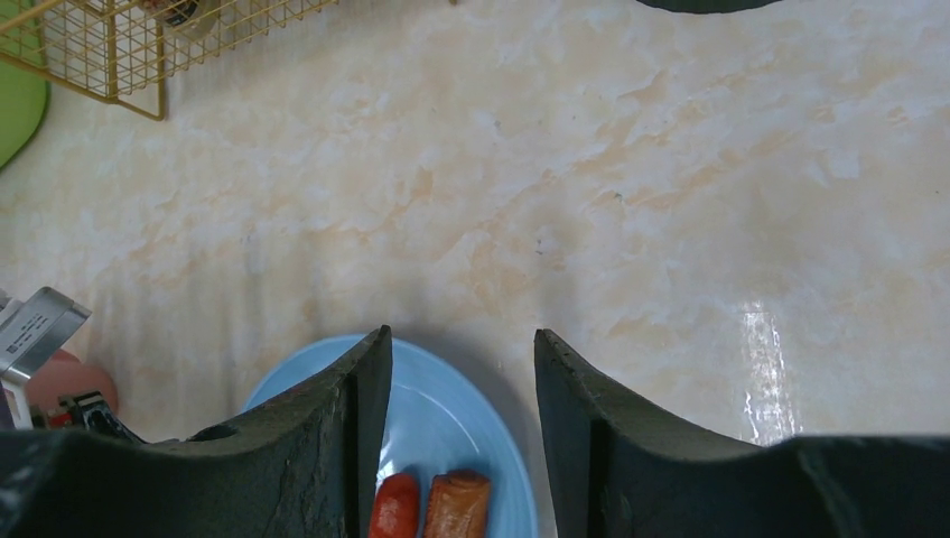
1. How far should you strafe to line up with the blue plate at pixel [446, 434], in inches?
left: 0.5
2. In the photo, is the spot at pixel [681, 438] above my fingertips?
no
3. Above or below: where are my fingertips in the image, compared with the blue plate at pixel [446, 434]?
above
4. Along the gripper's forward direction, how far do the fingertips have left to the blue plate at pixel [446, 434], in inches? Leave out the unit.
1.1
